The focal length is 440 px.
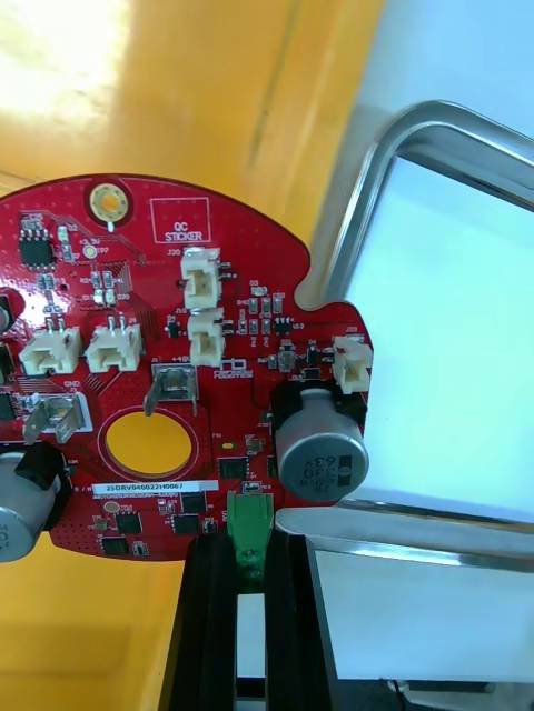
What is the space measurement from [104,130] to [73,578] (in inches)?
10.33

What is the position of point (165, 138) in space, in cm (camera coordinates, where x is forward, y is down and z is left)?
(21.4, -10.2, 4.5)

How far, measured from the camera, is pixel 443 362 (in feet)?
0.930

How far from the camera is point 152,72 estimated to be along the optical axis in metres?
0.205

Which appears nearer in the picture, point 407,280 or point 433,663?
point 407,280

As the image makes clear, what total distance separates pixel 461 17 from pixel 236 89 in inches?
5.01

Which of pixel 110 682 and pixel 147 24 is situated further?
pixel 110 682

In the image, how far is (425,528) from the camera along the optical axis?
0.994ft

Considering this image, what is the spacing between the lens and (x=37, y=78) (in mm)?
196

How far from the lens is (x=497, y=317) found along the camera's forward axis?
0.924ft

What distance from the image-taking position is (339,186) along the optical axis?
239mm

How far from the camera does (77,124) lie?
0.204 metres

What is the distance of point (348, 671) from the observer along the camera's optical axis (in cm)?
35.7

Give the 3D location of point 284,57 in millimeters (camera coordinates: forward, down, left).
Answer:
(215, -143, -14)

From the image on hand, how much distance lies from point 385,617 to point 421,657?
0.218ft

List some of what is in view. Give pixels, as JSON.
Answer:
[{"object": "round red circuit board", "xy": [167, 367]}]

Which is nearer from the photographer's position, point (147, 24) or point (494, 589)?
point (147, 24)

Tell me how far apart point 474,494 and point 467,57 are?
0.287 m
